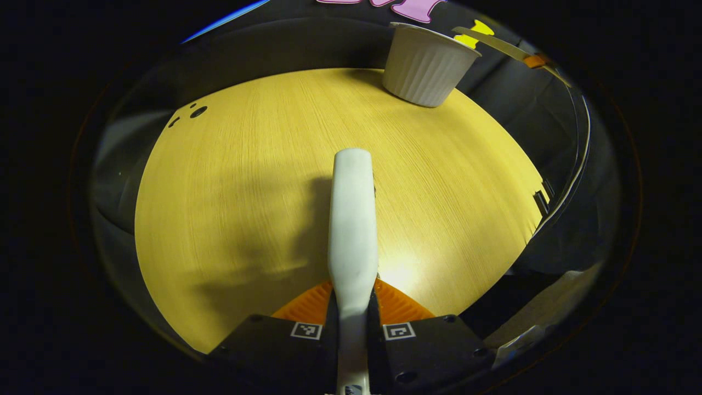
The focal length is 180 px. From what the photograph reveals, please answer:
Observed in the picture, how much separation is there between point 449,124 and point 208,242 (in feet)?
1.638

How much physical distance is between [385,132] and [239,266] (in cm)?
30.4

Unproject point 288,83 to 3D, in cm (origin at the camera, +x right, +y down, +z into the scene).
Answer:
(-14.8, -31.7, 31.2)

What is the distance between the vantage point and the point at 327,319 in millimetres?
80

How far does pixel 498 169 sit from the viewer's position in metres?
0.289

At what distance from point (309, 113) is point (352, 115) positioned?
0.251 feet

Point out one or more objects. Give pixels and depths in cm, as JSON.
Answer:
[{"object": "white broom", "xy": [352, 219], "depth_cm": 11.7}, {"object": "table", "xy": [236, 192], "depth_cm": 18.8}]

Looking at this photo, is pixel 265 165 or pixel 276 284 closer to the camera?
pixel 276 284

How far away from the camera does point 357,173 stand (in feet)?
0.444

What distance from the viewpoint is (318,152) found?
0.231 metres

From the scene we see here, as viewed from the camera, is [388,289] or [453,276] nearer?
[388,289]

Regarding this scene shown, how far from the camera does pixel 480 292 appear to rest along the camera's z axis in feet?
0.583

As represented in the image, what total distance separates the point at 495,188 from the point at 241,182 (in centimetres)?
43.7

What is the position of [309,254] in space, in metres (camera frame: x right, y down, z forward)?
(-0.044, 0.066, 0.178)

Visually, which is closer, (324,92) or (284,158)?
(284,158)

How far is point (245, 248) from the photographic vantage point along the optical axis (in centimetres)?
16.8

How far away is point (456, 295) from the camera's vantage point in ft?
0.573

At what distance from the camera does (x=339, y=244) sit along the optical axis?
0.363ft
